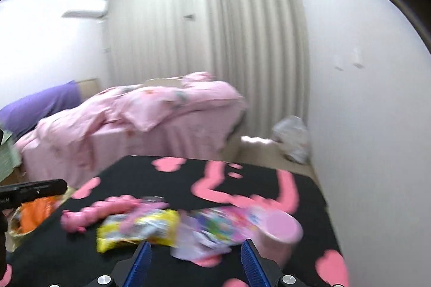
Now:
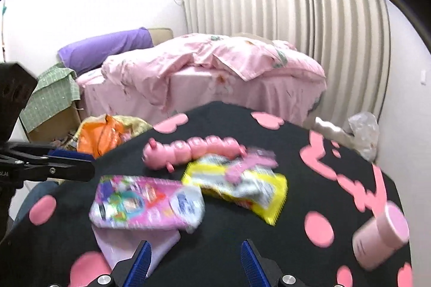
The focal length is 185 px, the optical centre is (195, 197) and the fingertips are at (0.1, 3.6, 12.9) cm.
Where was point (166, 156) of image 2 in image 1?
[78, 221]
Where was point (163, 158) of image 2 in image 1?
[76, 223]
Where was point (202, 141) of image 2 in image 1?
[103, 203]
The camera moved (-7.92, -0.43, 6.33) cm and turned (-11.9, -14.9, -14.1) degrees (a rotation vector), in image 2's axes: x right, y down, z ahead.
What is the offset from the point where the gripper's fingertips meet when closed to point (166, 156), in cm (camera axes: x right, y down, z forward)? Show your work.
In image 1: (78, 221)
Lens distortion: too large to triangulate
Estimated depth ≈ 23.2 cm
Right of the camera ≈ -3.8 cm
Down from the camera ≈ -5.4 cm
Offset = (right, down, depth) − fingertips = (-3.8, -5.4, 23.2) − (0.1, 3.6, 12.9) = (-3.9, -9.0, 10.3) cm
Would the fingertips close on that exact spot? no
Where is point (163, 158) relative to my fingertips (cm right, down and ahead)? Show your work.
In image 1: (76, 223)
Lens distortion: too large to triangulate
Estimated depth ≈ 23.0 cm
Right of the camera ≈ -4.1 cm
Down from the camera ≈ -5.1 cm
Offset = (right, down, depth) − fingertips = (-4.1, -5.1, 23.0) − (0.1, 3.6, 12.9) = (-4.2, -8.7, 10.1) cm
Would the fingertips close on that exact spot? no
